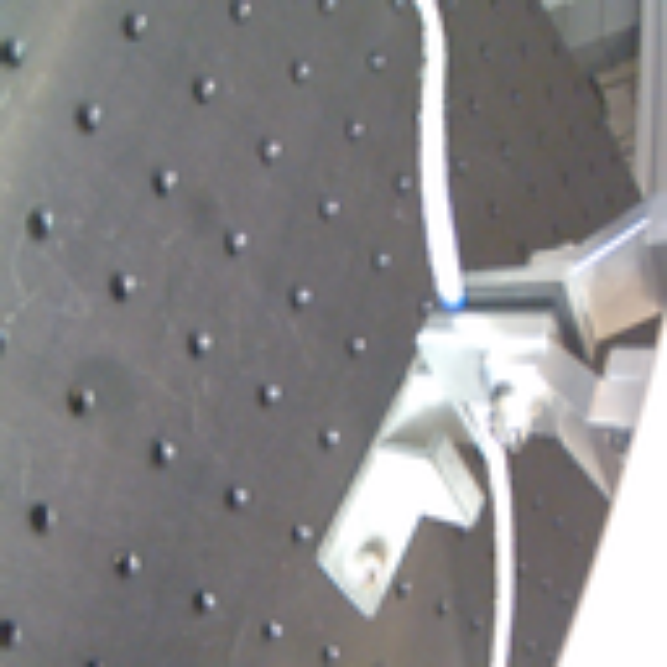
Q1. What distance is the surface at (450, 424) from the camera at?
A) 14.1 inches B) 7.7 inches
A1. B

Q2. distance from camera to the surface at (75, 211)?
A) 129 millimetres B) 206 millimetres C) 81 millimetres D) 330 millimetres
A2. A

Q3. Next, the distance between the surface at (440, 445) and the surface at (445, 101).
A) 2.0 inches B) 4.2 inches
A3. B

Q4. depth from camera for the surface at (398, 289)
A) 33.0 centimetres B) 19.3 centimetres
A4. B

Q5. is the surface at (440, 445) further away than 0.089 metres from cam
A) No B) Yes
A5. B

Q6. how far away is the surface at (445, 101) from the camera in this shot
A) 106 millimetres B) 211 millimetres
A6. B

